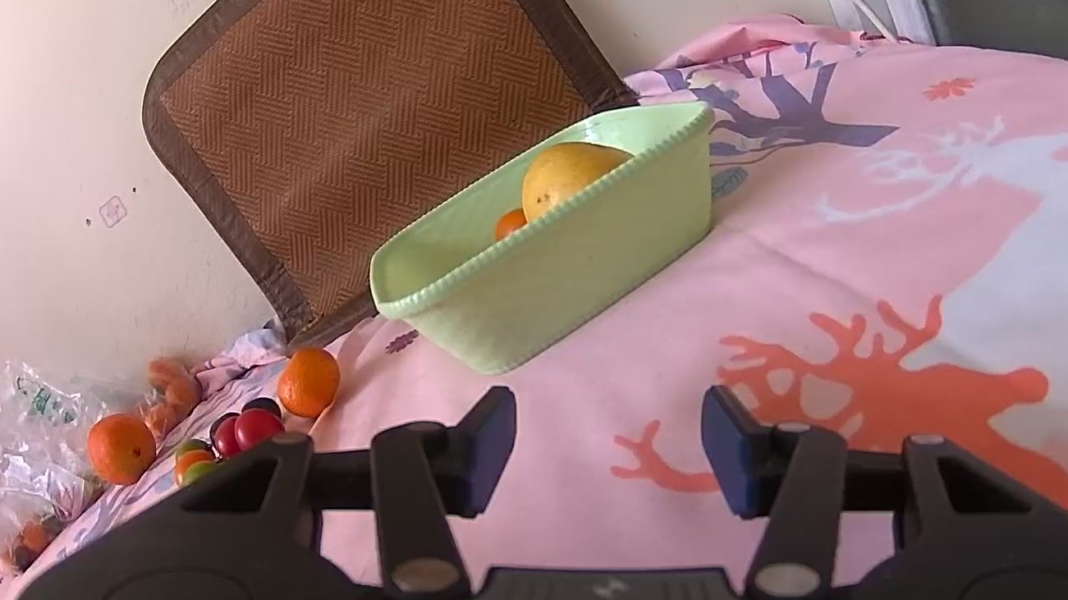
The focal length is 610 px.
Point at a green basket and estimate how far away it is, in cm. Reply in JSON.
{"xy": [494, 304], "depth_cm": 23.5}
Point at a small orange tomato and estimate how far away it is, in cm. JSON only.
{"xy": [184, 460], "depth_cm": 28.8}
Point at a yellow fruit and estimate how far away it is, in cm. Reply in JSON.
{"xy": [562, 171], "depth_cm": 26.8}
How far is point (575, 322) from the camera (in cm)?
26.0
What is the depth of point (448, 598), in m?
0.05
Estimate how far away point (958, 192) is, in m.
0.21
